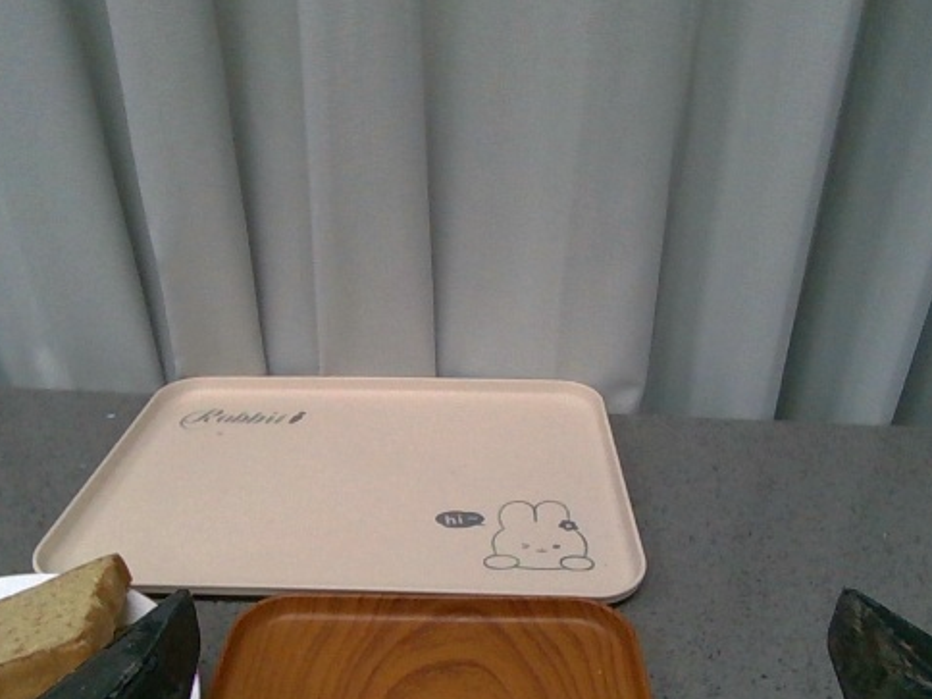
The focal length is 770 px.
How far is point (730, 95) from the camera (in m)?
0.527
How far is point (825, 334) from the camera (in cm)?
62.0
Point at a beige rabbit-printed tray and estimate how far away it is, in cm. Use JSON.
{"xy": [253, 484], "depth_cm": 55.5}
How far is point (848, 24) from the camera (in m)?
0.484
